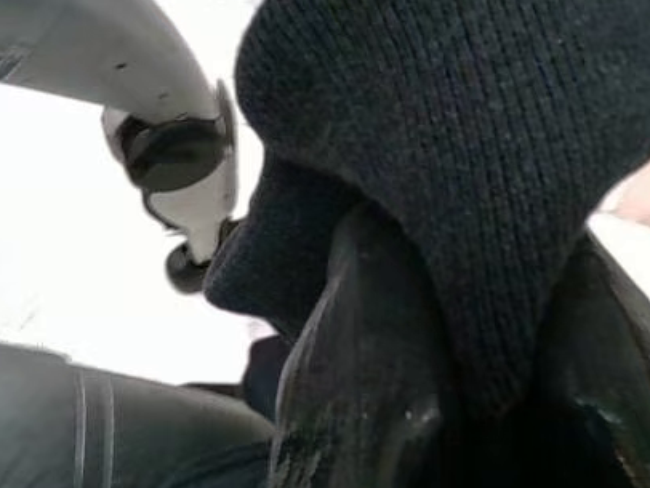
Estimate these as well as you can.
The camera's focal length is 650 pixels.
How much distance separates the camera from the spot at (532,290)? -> Its depth is about 58 mm.
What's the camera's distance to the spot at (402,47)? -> Around 62 mm.
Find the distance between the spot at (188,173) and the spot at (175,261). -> 293 mm or so.
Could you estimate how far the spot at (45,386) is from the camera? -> I'd estimate 267 mm.
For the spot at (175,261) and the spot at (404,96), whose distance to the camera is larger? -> The spot at (175,261) is farther.
